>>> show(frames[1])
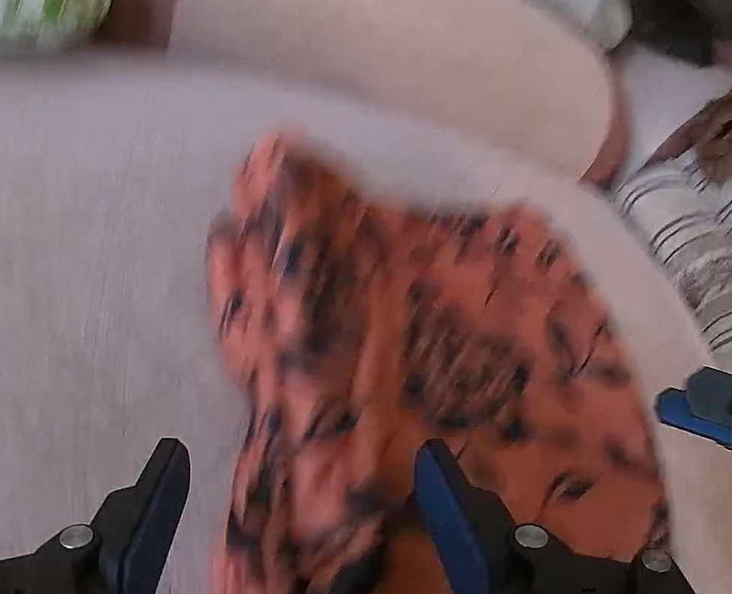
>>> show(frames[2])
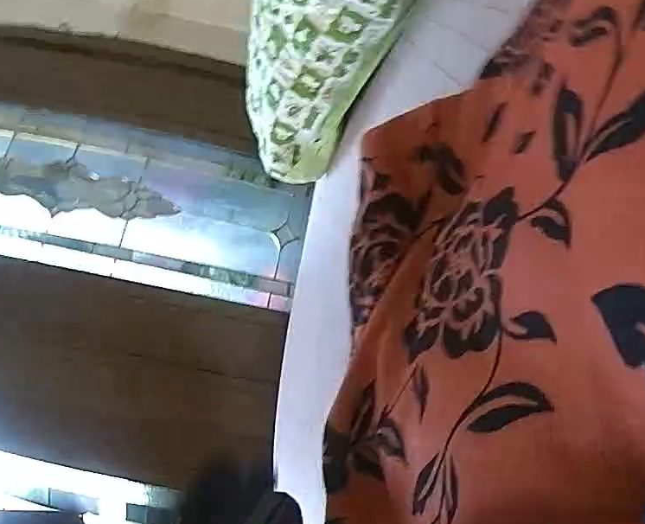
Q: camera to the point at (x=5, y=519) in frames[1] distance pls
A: 11.0 cm
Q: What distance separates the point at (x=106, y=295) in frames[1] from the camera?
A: 19.2 cm
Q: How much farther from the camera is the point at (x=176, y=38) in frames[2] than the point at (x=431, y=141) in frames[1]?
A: 60.3 cm
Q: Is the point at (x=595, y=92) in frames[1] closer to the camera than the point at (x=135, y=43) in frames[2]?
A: yes
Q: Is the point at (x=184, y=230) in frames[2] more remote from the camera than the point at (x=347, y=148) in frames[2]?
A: yes
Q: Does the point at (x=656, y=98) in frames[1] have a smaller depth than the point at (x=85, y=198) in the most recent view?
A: yes
